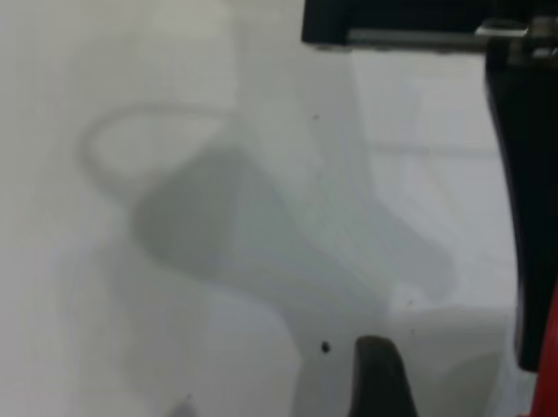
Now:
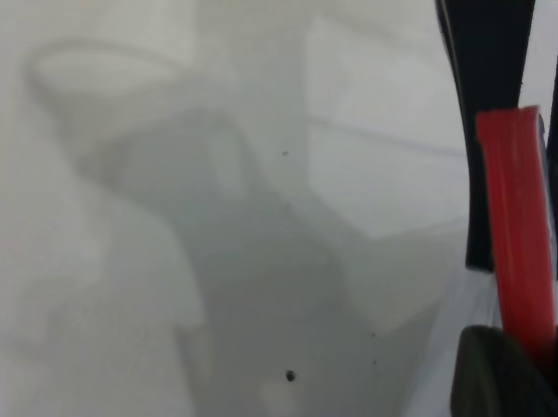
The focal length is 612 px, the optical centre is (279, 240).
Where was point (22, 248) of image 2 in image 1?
[48, 268]
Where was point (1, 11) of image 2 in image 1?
[16, 32]
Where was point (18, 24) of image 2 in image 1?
[34, 44]
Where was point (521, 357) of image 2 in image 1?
on the gripper
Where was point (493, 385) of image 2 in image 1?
on the gripper
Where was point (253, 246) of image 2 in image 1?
[276, 251]
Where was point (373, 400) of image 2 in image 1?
hidden
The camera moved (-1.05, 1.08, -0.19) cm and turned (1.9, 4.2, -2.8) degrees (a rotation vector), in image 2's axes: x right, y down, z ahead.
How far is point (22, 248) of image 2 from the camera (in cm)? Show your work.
Same point in image 1: (48, 268)
Lens distortion: small
Corrected for the turn = (48, 268) rotated by (-1.9, -4.2, 2.8) degrees = (-7, 277)
Parallax in x = -7 - 22 = -29 px
Pixels from centre = -7 - 279 = -286 px
Depth = (focal length × move right - pixels from centre × move ahead) / parallax = (612 × (-1.05) - (-286) × (-0.19)) / (-29) = (-642.6 - 54.34) / (-29) = -696.94 / (-29) = 24.0 cm
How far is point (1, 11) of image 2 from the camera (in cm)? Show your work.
Same point in image 1: (16, 32)
Lens distortion: small
Corrected for the turn = (16, 32) rotated by (-1.9, -4.2, 2.8) degrees = (-25, 34)
Parallax in x = -25 - 1 = -26 px
Pixels from centre = -25 - 279 = -304 px
Depth = (focal length × move right - pixels from centre × move ahead) / parallax = (612 × (-1.05) - (-304) × (-0.19)) / (-26) = (-642.6 - 57.76) / (-26) = -700.36 / (-26) = 26.9 cm
